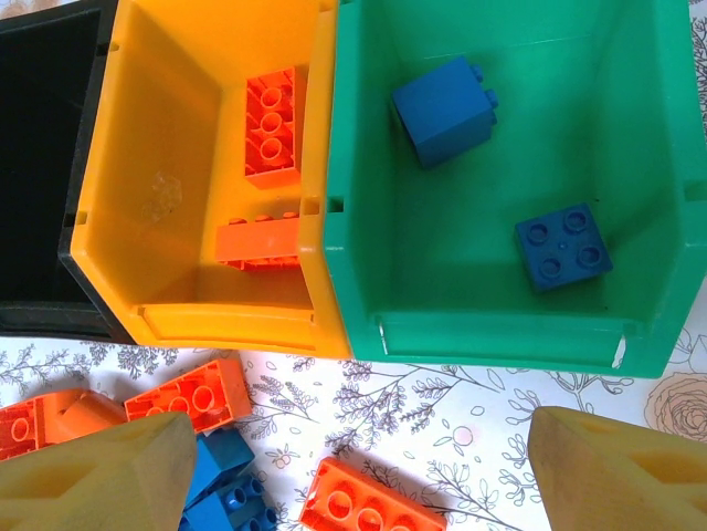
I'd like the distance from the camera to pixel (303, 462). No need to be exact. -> Roughly 22 cm.
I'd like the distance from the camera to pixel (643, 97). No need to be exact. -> Roughly 15 cm.
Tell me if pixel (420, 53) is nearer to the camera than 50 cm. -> Yep.
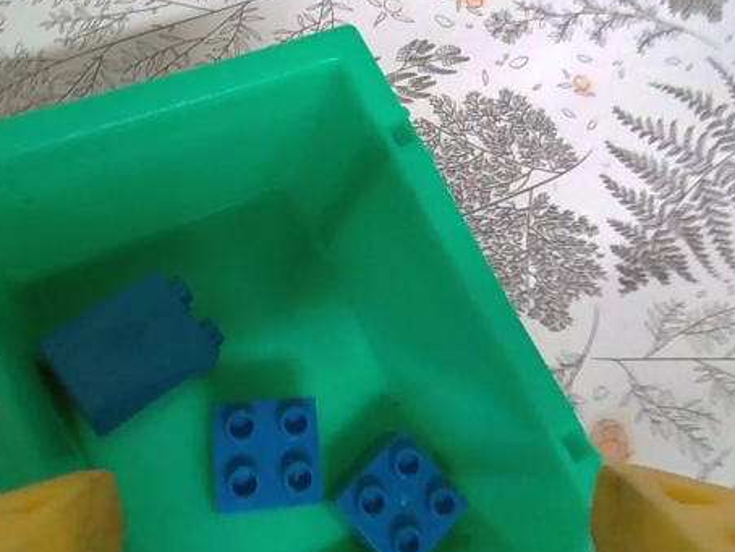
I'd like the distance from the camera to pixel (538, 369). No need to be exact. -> Roughly 16 cm.
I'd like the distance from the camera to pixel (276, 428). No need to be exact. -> Roughly 19 cm.
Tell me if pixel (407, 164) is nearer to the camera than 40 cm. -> Yep.
